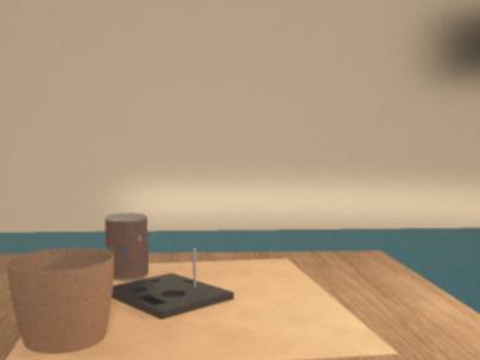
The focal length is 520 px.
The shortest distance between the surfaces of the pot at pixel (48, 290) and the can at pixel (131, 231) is 196 mm.
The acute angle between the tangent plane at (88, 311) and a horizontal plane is 82°.
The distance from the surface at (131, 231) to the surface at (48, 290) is 324 mm.
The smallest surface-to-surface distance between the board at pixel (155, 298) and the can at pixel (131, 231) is 35 mm.
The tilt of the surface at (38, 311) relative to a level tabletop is 82°.
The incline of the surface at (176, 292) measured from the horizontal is 3°.
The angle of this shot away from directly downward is 86°.
